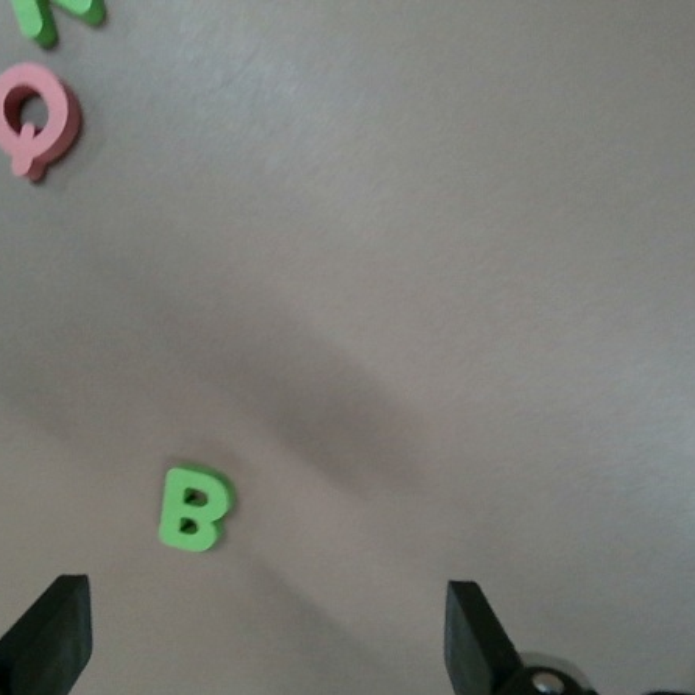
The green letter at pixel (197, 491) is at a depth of 0.23 m.
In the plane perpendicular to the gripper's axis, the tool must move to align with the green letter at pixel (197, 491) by 0.03 m to the left and 0.01 m up.
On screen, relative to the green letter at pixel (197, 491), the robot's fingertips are lower.
